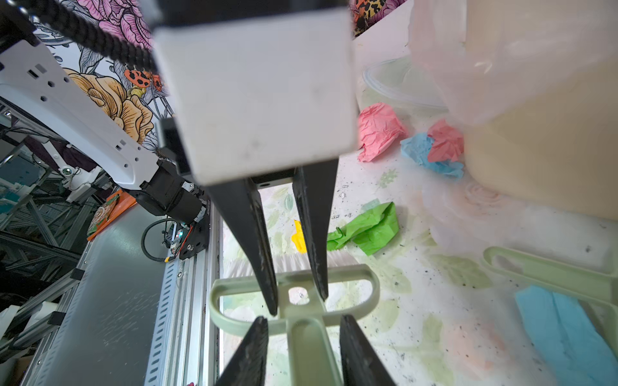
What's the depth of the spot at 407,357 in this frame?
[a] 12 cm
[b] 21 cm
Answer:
[b] 21 cm
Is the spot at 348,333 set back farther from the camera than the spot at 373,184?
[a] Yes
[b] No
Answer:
[b] No
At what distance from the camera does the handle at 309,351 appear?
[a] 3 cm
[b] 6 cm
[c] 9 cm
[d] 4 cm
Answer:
[c] 9 cm
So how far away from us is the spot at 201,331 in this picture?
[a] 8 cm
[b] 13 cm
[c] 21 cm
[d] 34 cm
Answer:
[d] 34 cm
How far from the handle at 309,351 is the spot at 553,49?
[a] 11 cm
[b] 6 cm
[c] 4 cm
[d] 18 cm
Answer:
[d] 18 cm
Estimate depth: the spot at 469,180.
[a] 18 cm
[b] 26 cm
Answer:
[b] 26 cm
